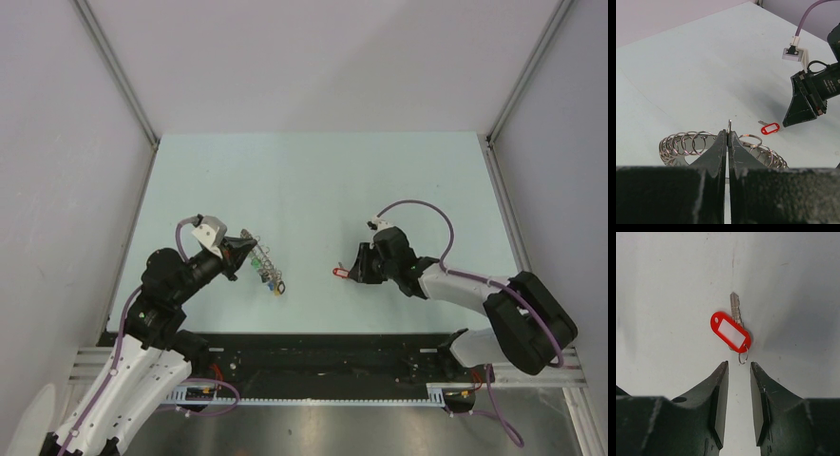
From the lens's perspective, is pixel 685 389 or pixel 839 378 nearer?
pixel 839 378

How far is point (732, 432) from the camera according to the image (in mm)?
210

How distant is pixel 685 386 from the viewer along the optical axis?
0.23m

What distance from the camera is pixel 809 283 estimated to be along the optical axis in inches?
5.18

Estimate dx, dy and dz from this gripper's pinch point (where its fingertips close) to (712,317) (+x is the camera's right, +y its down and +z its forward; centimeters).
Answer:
(-2.4, -4.4, 3.2)

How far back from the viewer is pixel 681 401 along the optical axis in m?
0.07

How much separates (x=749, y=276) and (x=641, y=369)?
21.0 cm

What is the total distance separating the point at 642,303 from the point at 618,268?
0.06 meters

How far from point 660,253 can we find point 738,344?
135 mm

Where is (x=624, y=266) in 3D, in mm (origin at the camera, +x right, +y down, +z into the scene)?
(-131, -99, 241)

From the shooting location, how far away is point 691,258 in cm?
18.4

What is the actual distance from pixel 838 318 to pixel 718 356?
0.12m

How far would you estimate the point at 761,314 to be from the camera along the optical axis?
0.16 m

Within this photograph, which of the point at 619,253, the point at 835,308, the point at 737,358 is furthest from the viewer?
the point at 619,253

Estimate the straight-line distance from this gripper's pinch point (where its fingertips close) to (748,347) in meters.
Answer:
0.02

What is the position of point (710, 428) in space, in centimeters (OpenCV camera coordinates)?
(-0.6, 2.8, 6.1)

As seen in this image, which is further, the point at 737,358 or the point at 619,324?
the point at 619,324

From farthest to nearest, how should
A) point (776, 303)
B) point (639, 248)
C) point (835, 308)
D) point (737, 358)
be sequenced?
1. point (639, 248)
2. point (737, 358)
3. point (776, 303)
4. point (835, 308)

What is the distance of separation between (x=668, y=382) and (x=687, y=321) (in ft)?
0.31

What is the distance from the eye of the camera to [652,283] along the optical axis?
0.725 feet

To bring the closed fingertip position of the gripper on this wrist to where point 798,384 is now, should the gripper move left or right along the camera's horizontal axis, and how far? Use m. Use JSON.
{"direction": "right", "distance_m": 0.051}

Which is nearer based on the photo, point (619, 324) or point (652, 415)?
point (652, 415)

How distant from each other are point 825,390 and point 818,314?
0.06 meters

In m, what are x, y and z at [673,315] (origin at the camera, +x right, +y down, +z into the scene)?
(-0.062, -0.033, 0.214)

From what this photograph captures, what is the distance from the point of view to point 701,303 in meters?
0.19

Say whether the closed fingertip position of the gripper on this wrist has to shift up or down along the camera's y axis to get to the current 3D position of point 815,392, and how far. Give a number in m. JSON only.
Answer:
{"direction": "down", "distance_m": 0.023}

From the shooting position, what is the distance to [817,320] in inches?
5.29
